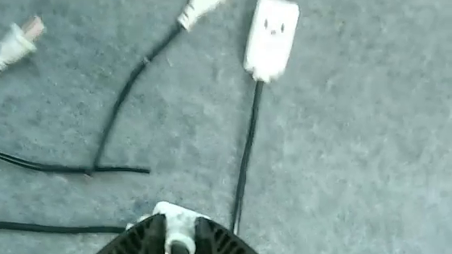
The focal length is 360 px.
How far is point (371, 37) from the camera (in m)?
0.273
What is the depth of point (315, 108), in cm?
26.9
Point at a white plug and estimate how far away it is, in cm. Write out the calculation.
Location: (276, 17)
Edges: (249, 35), (291, 44)
Size in the image = √((291 - 249)² + (44 - 35)²) = 43 px
Real size ≈ 2.9 cm
Depth = focal length · real size / size in the image = 360 · 2.9 / 43 = 24.3 cm
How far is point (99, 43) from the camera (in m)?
0.266
